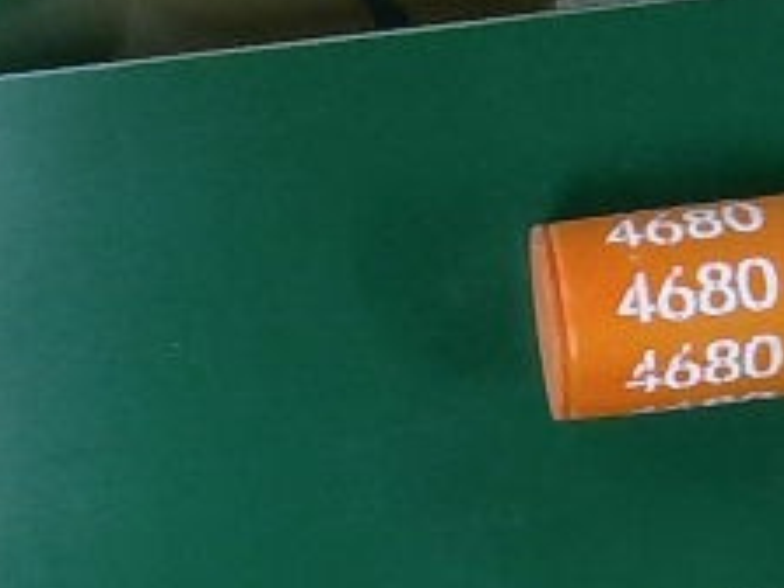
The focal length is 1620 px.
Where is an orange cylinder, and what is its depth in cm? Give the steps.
Location: (750, 299)
Endpoints: (715, 205), (737, 400)
Size in pixels = √((737 − 715)² + (400 − 205)²) = 196 px
Physical size ≈ 4.5 cm
Depth = focal length × physical size ÷ size in pixels = 1620 × 4.5 ÷ 196 = 37.2 cm
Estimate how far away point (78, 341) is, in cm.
39.7
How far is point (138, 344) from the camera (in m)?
0.397
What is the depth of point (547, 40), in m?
0.383
